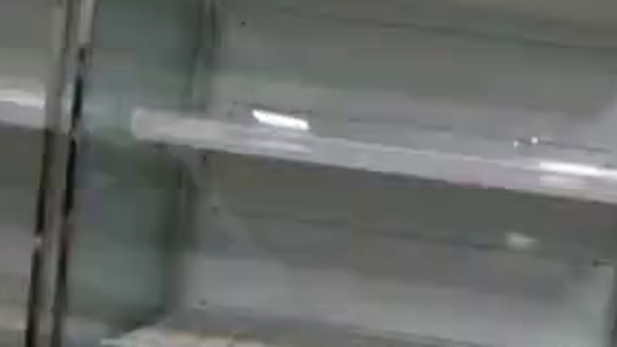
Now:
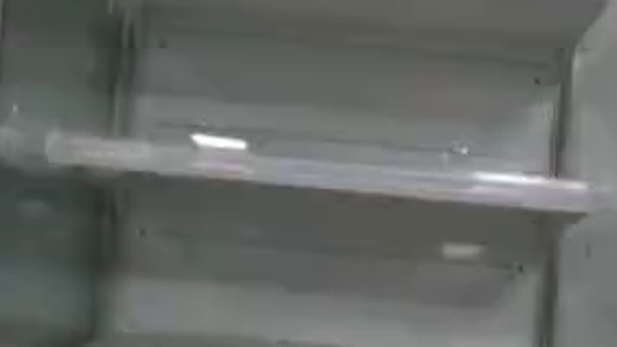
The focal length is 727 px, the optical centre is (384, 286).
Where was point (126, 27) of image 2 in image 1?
[208, 5]
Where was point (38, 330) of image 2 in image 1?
[115, 303]
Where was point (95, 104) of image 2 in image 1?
[176, 81]
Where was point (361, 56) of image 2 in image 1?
[442, 40]
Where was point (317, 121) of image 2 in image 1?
[394, 106]
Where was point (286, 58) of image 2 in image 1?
[366, 40]
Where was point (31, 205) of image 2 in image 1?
[114, 180]
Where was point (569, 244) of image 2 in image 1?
out of view
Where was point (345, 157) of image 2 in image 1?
[421, 142]
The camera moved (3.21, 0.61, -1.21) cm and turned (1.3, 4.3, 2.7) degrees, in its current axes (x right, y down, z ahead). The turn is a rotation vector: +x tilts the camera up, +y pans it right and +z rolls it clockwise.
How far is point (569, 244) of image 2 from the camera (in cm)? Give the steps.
Match in image 1: out of view, so can't triangulate
Estimated depth: about 137.9 cm
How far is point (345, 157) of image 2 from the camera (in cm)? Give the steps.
Match in image 1: (421, 142)
Lens distortion: small
With the camera's turn undone = (421, 142) rotated by (-1.3, -4.3, -2.7) degrees = (360, 159)
Shift in x = 360 - 345 = 15 px
Pixels from centre = 360 - 384 = -24 px
Depth = (focal length * move right - pixels from centre * move ahead) / shift = (727 * 3.21 - (-24) * (-1.21)) / 15 = (2333.67 - 29.04) / 15 = 2304.63 / 15 = 153.6 cm
